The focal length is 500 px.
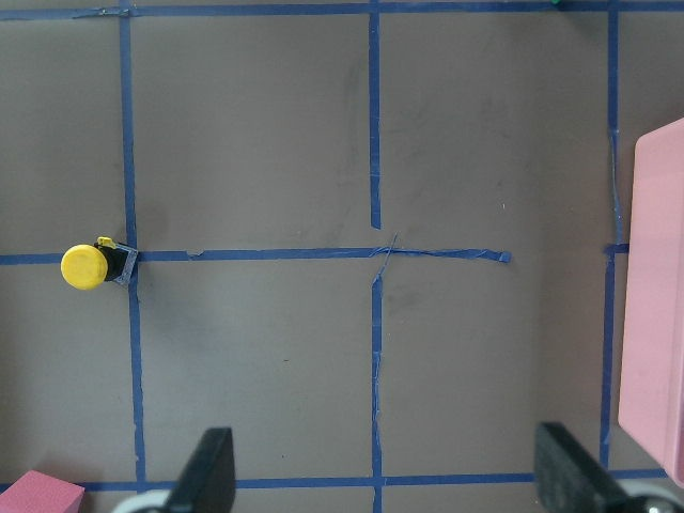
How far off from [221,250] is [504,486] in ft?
1.24

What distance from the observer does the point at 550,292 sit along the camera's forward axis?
497 millimetres

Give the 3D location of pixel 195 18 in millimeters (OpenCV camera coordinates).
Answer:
(-142, -229, 473)

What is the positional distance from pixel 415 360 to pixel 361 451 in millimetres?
109

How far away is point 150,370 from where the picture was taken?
0.50 m

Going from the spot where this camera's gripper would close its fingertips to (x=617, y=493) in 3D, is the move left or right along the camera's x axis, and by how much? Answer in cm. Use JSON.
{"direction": "right", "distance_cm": 4.9}

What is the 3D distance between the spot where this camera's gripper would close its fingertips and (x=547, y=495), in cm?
5.1

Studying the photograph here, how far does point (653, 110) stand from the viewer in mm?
485

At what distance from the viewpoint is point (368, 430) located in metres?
0.51

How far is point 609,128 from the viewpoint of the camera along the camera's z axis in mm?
485

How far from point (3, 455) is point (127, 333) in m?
0.18

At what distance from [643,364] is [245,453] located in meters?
0.40

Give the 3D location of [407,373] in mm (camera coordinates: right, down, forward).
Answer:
(65, 116, 501)

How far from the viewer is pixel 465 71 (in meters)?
0.48

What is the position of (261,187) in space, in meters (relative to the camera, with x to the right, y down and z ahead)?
(-0.080, -0.069, 0.486)

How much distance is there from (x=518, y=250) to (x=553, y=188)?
0.227 ft

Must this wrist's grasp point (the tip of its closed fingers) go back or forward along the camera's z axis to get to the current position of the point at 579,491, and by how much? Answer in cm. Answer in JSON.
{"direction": "back", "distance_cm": 4.3}

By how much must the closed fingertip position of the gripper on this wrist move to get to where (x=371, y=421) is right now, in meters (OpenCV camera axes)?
(0.016, 0.108, 0.344)

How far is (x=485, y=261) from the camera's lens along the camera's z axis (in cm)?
49.4

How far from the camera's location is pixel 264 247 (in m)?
0.49

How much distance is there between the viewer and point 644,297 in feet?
1.52

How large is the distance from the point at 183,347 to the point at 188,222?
4.93 inches
